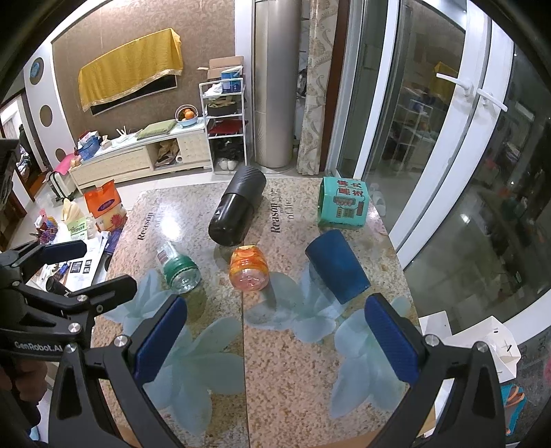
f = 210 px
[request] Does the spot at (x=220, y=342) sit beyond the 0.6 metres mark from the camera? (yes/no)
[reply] no
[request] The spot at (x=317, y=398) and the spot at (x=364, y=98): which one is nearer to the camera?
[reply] The spot at (x=317, y=398) is closer.
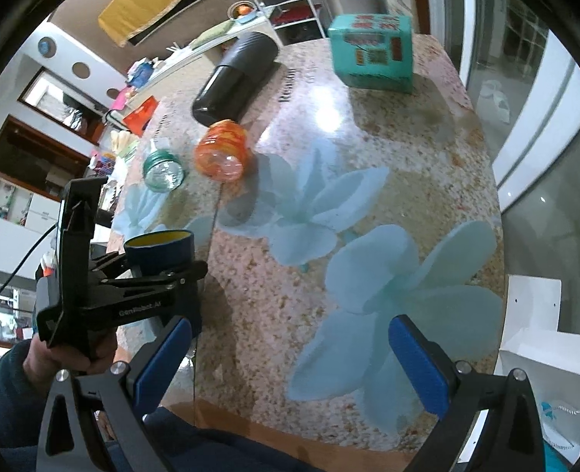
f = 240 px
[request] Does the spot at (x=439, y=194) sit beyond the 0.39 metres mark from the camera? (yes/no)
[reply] no
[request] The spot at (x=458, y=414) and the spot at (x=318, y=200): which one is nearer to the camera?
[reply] The spot at (x=458, y=414) is closer.
